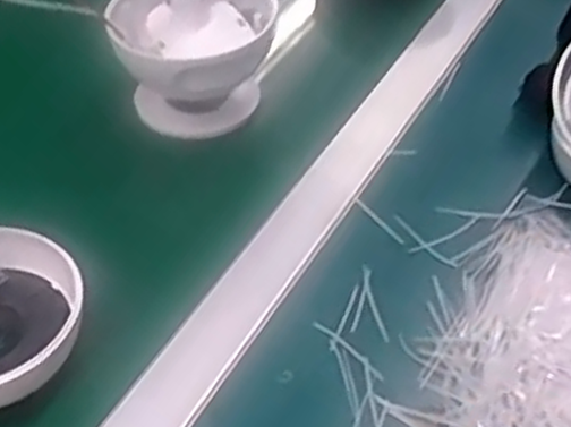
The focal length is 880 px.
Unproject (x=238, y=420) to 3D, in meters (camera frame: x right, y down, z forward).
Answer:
(-0.024, 0.107, 0.446)

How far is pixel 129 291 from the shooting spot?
102.3 cm

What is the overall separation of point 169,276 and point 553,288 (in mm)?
585

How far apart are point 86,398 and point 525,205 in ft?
2.00

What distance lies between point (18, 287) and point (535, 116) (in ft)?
1.24

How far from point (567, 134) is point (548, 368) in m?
0.18

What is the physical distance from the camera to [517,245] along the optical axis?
54.1cm

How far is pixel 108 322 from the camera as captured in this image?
3.393 feet

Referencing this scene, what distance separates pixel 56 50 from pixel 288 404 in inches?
21.06

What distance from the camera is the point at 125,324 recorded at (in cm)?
103.3

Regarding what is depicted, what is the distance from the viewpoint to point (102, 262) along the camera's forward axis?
39.37 inches

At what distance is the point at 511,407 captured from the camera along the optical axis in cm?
45.2

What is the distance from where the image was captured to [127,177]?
95.4cm

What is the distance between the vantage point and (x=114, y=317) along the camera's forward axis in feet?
3.38

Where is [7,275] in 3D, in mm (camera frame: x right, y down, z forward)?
(-162, 37, 507)

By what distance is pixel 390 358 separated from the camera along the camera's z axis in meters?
0.48

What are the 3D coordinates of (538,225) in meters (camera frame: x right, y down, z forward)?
(0.158, 0.009, 0.557)
